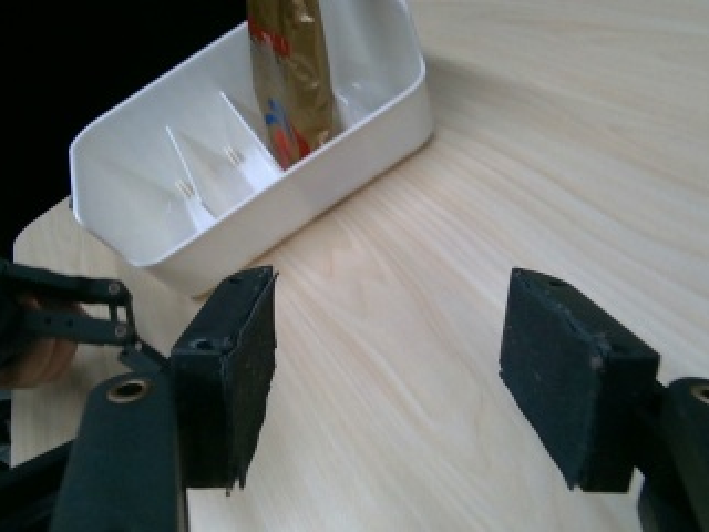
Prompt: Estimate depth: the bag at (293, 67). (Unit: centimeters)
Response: 29.1 cm

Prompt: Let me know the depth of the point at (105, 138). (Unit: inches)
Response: 14.1 in

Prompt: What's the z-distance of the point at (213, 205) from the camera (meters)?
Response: 0.360 m

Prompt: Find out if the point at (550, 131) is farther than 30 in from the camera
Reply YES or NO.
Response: NO

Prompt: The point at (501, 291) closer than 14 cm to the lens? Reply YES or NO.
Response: NO

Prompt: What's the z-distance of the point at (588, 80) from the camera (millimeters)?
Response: 320 mm

